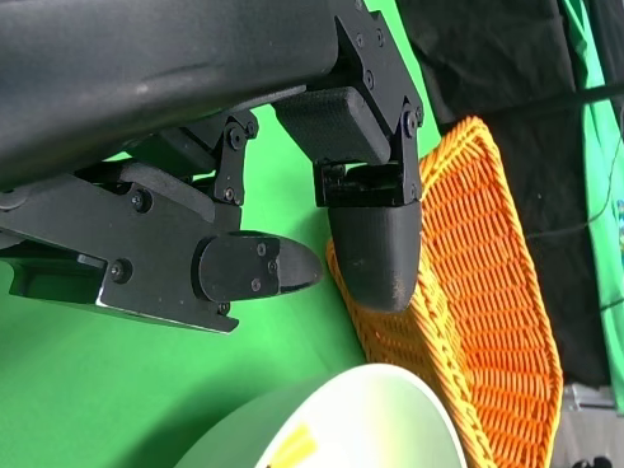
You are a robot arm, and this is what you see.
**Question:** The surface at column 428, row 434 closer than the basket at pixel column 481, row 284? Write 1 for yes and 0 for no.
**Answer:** 1

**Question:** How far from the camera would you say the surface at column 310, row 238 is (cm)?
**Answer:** 34.3 centimetres.

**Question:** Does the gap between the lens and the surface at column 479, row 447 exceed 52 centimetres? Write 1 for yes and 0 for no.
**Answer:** 0

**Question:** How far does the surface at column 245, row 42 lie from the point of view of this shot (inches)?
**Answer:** 2.8 inches.

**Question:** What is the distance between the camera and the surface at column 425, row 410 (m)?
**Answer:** 0.261 metres.

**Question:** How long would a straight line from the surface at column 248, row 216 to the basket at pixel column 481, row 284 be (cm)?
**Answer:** 24.8 centimetres.

